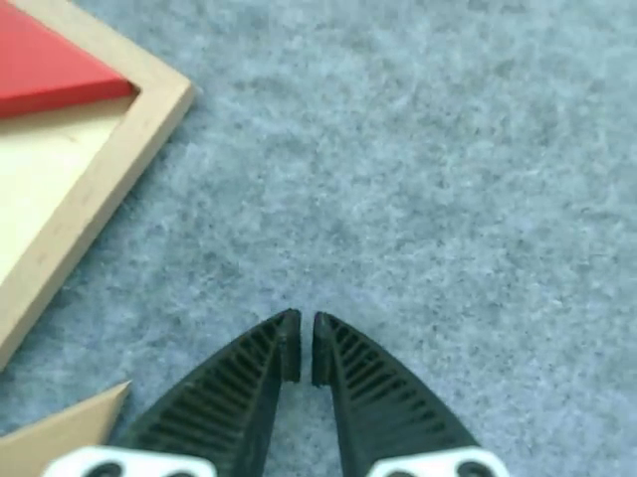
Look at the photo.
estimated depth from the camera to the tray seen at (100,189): 11.7 centimeters
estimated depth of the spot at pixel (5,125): 12.2 centimeters
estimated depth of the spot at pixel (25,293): 11.3 centimeters
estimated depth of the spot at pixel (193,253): 12.6 centimeters
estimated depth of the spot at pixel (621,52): 14.6 centimeters
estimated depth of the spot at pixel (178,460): 7.4 centimeters
